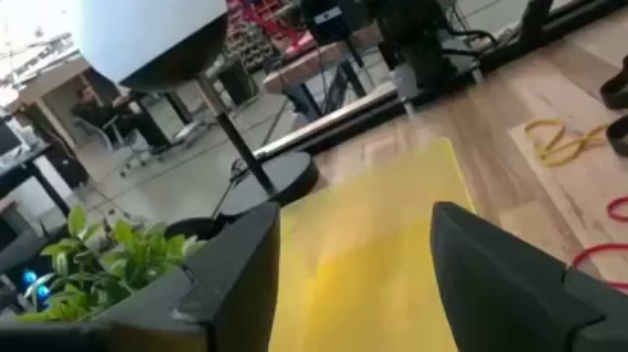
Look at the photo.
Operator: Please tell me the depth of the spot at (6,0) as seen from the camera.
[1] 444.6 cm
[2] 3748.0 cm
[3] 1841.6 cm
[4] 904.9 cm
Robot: 1
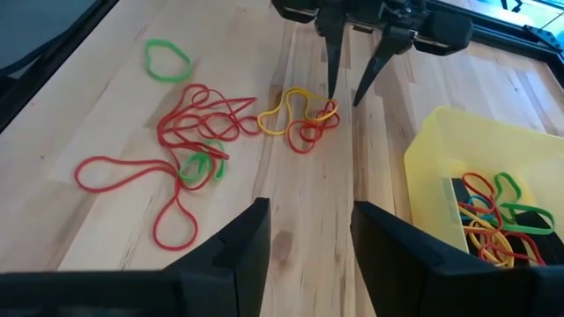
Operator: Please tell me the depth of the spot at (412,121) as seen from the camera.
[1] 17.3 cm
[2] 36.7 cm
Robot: 2
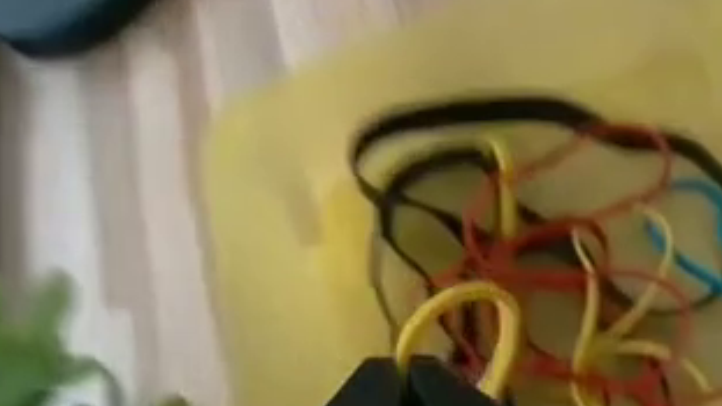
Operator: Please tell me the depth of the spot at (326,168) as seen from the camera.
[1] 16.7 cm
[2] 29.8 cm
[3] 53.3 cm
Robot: 2
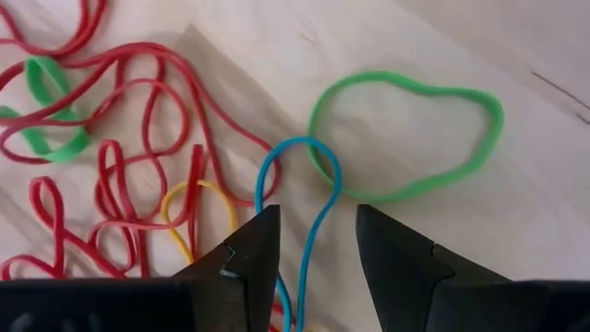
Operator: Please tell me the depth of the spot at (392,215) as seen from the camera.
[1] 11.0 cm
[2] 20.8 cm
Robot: 1
